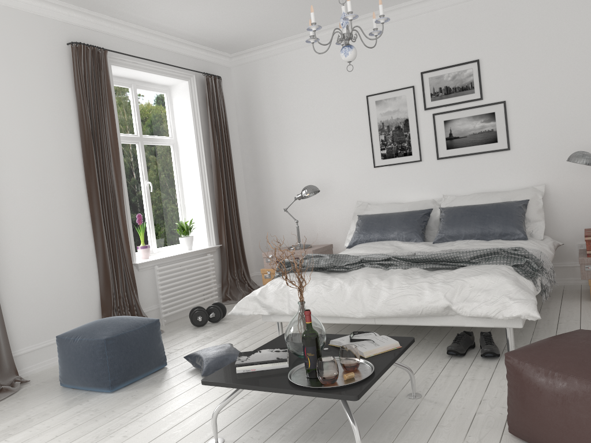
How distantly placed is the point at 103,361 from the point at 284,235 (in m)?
3.40

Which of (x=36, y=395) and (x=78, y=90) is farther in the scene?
(x=78, y=90)

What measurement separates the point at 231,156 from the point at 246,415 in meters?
4.03

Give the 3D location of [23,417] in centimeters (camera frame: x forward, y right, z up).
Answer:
(308, -164, -118)

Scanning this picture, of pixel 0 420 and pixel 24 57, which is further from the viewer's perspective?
pixel 24 57

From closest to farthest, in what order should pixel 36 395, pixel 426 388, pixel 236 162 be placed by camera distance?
pixel 426 388 < pixel 36 395 < pixel 236 162

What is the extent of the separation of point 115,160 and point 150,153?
103cm

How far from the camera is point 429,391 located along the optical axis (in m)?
2.78

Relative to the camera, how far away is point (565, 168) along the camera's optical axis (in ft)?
15.9

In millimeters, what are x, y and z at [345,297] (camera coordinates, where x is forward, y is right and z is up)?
(3530, 344, -527)

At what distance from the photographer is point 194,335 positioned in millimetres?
4597

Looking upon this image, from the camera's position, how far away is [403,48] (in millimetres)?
5494

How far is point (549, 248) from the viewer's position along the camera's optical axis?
4.30 m

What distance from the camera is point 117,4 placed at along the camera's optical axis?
4.57 metres

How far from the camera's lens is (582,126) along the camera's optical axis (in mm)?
4755

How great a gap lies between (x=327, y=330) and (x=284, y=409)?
156 centimetres

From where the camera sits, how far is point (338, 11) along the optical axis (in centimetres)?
540

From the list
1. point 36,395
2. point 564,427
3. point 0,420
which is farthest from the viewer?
point 36,395

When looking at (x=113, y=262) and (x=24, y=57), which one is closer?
(x=24, y=57)

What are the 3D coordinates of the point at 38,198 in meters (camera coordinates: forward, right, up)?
(4.16, -2.08, 0.19)

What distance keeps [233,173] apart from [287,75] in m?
1.36

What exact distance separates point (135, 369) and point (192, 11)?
3.37m

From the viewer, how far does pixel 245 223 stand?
21.7 feet
